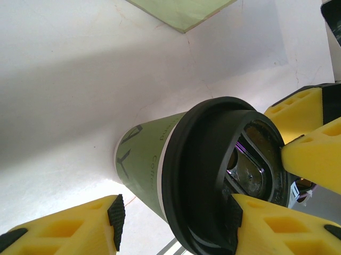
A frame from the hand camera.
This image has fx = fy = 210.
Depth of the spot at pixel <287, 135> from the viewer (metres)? 0.171 m
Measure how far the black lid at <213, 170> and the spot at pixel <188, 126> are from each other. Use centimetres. 2.4 cm
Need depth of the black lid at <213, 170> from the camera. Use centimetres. 8.9 cm
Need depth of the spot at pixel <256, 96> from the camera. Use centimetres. 32.2 cm
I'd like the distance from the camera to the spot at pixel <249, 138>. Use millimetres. 108 mm
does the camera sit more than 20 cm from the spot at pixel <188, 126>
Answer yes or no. no
